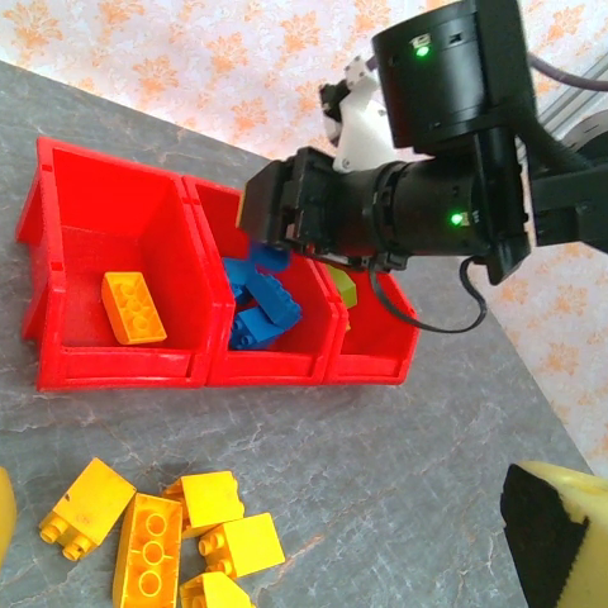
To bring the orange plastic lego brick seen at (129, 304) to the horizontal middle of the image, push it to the right.
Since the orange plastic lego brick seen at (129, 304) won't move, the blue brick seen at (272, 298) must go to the left in the image to meet it.
